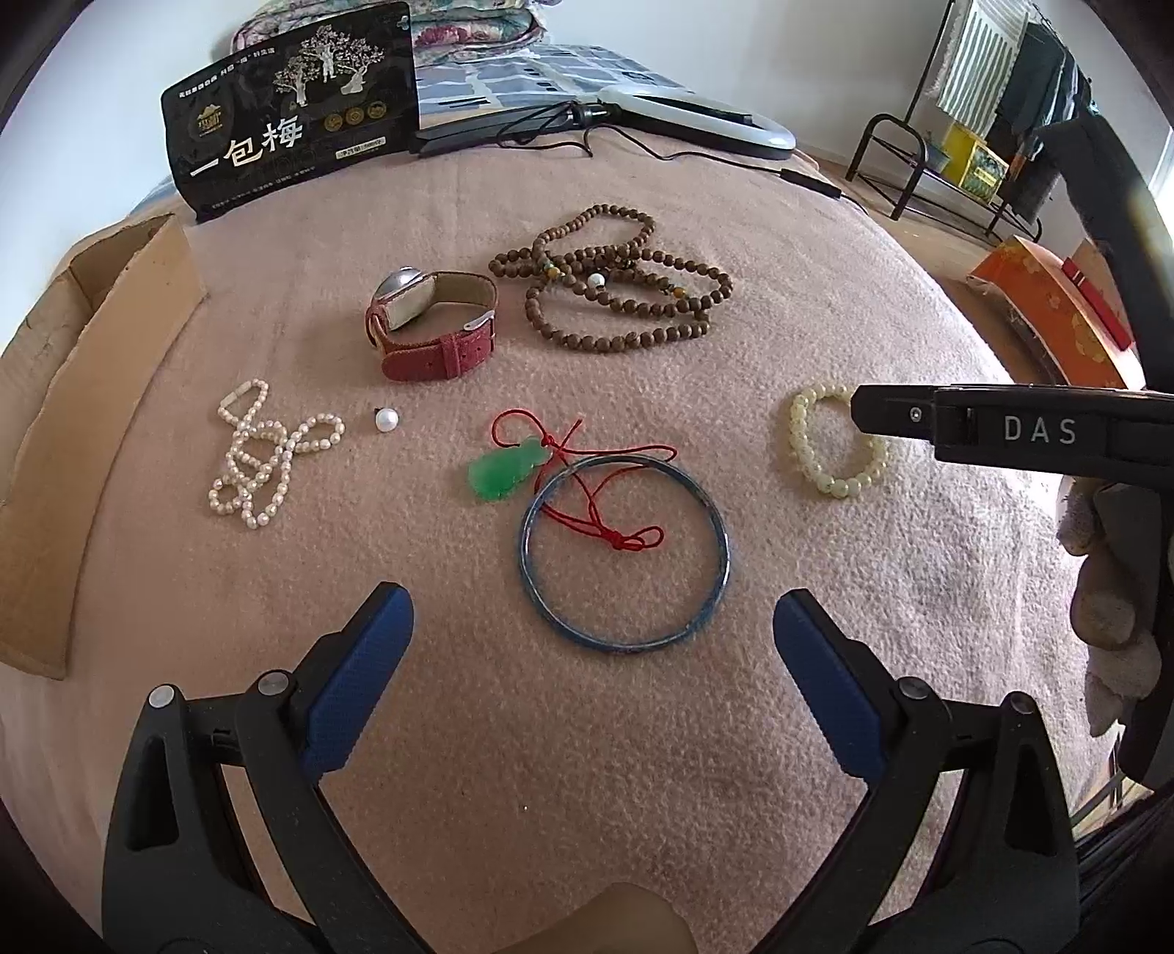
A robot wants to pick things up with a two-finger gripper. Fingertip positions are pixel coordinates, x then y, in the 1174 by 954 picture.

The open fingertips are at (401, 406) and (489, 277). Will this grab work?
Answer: Yes

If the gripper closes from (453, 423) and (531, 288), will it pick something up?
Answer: No

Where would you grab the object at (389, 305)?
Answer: [[346, 351], [524, 310]]

